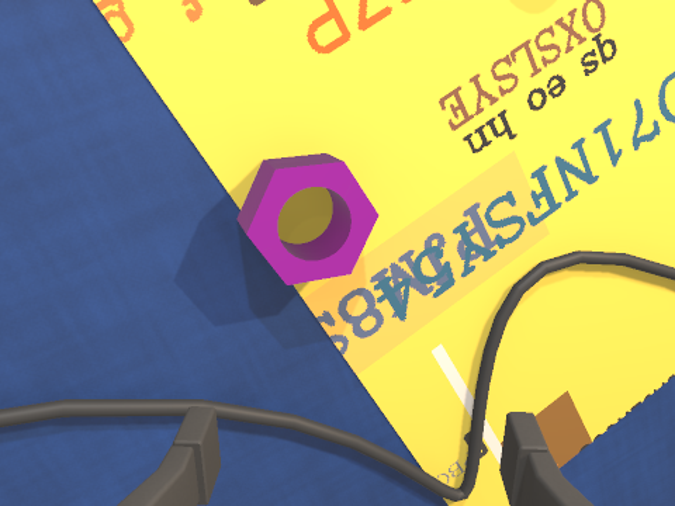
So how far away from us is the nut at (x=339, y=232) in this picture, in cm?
20.0 centimetres
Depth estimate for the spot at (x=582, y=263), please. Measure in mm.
248 millimetres
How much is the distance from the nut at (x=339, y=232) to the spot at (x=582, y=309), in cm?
13.2 centimetres
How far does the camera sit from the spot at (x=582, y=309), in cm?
26.2 centimetres
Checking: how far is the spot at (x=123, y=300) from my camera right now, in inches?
7.8 inches
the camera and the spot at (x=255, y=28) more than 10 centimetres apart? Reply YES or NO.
YES
